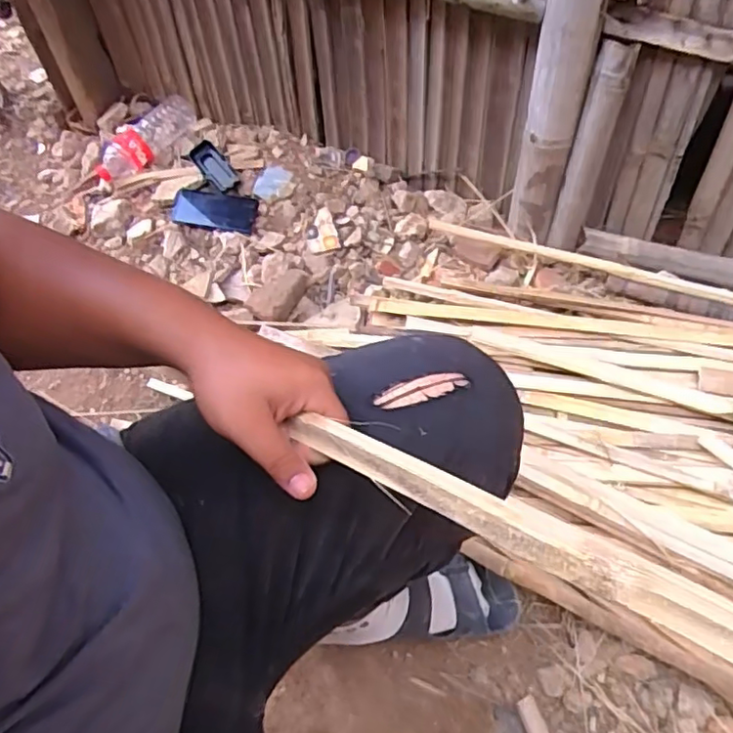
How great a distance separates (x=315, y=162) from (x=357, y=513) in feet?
2.96

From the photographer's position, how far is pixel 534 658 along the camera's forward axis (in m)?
0.74

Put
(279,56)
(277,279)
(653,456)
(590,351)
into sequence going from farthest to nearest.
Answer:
(279,56), (277,279), (590,351), (653,456)

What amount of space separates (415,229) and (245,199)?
12.63 inches

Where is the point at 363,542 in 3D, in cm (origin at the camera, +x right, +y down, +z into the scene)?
(-0.2, 12.7, 44.1)

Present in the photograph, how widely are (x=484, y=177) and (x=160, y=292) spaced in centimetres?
82.8

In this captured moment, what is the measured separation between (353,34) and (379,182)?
0.25 m

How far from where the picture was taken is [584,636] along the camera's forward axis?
740 millimetres

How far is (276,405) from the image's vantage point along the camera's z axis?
1.293 ft

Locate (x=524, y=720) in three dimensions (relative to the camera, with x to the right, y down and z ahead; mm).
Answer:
(181, 406, 704)

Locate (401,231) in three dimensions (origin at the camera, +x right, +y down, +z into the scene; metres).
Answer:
(0.062, -0.243, 1.099)

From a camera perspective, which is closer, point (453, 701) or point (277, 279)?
point (453, 701)

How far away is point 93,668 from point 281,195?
0.98m

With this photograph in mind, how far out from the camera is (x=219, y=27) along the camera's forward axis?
115.8 cm

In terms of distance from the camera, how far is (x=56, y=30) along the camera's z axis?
1.26 metres

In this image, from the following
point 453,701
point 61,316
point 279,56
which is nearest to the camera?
point 61,316

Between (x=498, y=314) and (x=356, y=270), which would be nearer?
(x=498, y=314)

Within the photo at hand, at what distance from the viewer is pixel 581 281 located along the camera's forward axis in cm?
103.2

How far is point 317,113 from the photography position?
3.990ft

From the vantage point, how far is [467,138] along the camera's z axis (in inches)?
42.47

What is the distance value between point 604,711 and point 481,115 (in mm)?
886

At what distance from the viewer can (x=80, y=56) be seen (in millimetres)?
1304

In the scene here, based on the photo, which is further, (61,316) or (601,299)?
(601,299)
